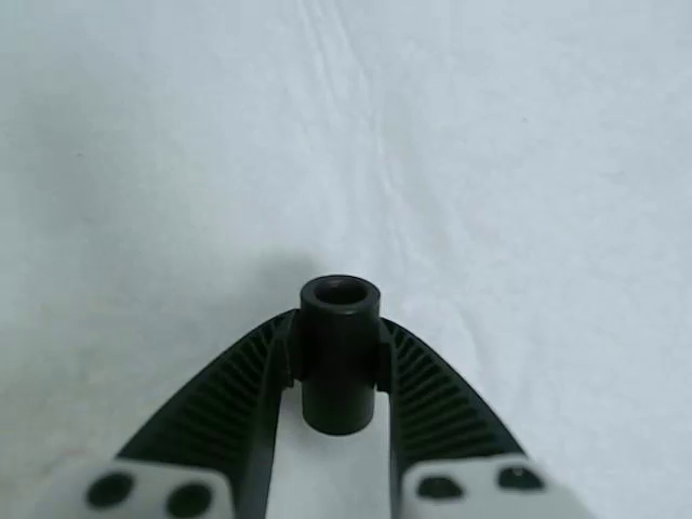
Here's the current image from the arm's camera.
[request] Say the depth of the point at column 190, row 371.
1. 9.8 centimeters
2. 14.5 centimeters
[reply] 2.
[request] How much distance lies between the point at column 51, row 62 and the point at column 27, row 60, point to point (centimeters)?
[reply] 0.8 centimeters
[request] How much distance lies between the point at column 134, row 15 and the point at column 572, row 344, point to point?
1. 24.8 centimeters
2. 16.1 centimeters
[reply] 2.
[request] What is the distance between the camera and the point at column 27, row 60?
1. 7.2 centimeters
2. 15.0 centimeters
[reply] 2.
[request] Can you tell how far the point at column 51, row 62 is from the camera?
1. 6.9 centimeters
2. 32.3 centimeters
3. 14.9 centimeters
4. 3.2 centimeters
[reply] 3.
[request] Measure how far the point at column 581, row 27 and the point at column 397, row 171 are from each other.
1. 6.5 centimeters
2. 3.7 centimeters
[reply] 1.
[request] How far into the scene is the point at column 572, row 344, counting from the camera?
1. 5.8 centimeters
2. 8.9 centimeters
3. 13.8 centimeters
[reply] 3.
